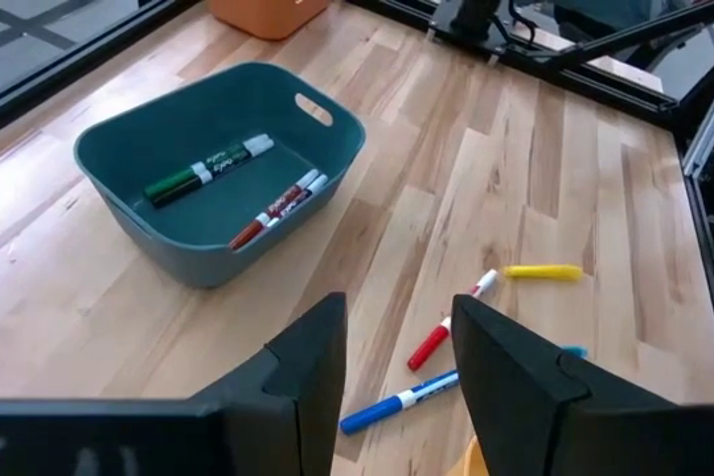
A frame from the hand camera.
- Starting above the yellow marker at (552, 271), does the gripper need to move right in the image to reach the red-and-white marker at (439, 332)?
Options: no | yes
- no
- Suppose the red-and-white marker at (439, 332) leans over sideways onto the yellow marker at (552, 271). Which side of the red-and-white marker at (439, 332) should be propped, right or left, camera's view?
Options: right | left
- right
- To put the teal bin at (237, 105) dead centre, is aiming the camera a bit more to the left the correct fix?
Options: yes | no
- yes
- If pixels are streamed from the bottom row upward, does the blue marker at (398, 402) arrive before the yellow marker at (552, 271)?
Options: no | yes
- yes
